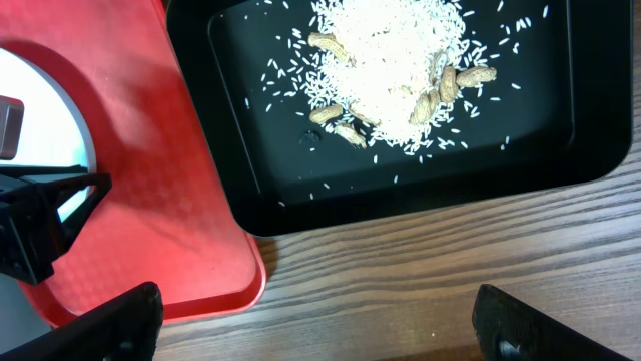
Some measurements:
How much reach is still needed along the approach axis to get level with the red tray at column 163, row 236? Round it.
Roughly 8 in
Does the black tray at column 564, row 118 appear on the left or right relative to the tool tip?
Right
The red tray at column 163, row 236 left of the gripper?
Yep
After a 3.6 in push forward along its pointing axis, is the end effector still shy of the black tray at column 564, row 118?
Yep
